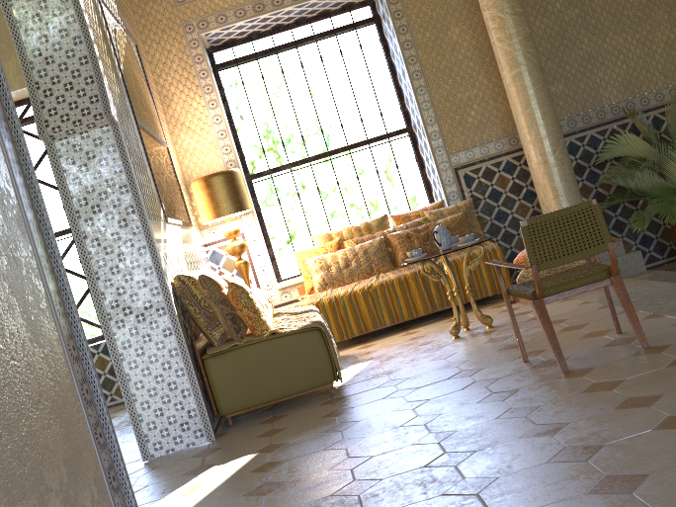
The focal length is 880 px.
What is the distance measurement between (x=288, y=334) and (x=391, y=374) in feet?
3.87

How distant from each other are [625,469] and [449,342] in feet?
17.7

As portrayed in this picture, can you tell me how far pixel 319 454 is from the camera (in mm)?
6464

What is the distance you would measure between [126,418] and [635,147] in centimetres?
779

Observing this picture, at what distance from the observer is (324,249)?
12.7 m

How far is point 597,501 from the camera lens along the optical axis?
408 cm

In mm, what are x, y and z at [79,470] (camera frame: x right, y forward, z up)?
(-1195, 3986, -1006)

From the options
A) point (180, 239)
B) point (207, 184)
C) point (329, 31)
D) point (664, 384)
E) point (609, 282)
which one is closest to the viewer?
point (664, 384)

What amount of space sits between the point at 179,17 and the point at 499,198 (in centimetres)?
551

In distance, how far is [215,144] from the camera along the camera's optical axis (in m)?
13.1

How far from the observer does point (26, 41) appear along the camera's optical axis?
7957 mm

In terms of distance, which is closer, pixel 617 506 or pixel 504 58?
pixel 617 506

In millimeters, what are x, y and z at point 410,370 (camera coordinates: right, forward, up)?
(722, 8792, -1166)

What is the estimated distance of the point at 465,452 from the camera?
17.9 feet

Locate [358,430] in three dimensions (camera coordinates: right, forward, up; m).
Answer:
(0.16, 6.87, -1.39)

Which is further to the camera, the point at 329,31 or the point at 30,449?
the point at 329,31

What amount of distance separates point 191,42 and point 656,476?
10460mm

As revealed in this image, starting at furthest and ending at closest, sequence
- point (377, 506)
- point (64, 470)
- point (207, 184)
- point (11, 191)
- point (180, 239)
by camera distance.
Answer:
point (207, 184) > point (180, 239) > point (377, 506) > point (11, 191) > point (64, 470)

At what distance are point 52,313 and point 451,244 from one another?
633 cm

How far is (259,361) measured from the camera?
8487mm

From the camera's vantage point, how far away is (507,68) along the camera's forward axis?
40.9ft

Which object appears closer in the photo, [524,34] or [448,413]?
[448,413]

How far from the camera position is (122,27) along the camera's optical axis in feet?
35.8
